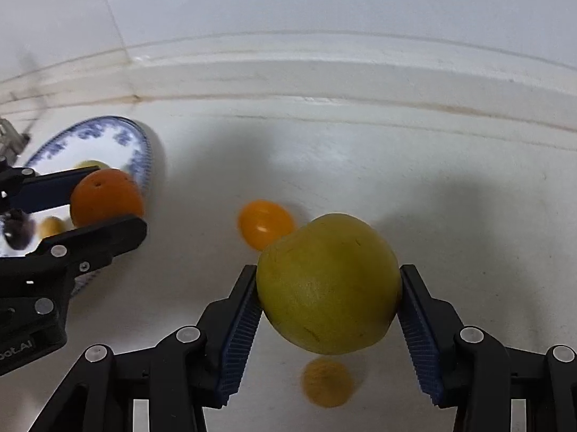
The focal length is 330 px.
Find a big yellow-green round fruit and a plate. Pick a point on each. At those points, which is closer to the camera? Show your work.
Big yellow-green round fruit: pixel (328, 281), depth ≈ 9.0 cm
Plate: pixel (138, 143), depth ≈ 25.2 cm
Depths: 9.0 < 25.2
Answer: big yellow-green round fruit
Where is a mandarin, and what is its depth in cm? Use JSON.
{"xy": [266, 224], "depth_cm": 18.1}
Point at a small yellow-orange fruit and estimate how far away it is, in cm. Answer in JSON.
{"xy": [327, 383], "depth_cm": 13.2}
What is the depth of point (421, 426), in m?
0.129
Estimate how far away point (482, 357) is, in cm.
6.4
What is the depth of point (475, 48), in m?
0.236
